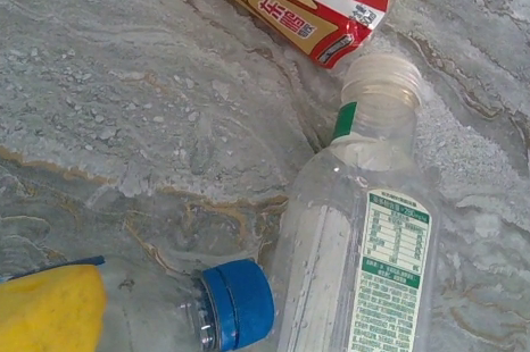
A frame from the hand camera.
- Going sideways, which direction moves the gripper away from the blue-capped bottle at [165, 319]: right or left?
a: left b: right
- b: right
- To align with the stationary gripper, must the green-and-white label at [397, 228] move right?
a: Yes b: No
- b: No
- is the blue-capped bottle down or up from the green-and-white label in the photo? choose one
a: up b: down
- b: down
